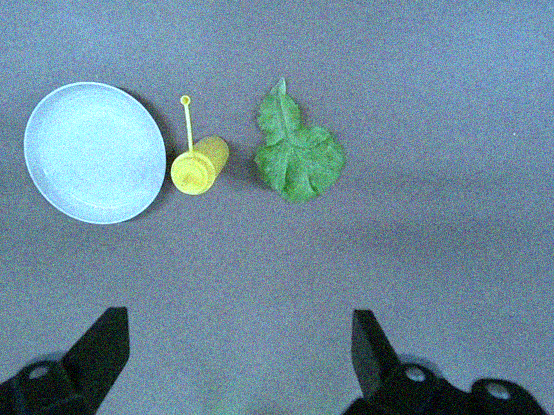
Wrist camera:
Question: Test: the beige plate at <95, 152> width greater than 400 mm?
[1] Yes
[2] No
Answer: 2

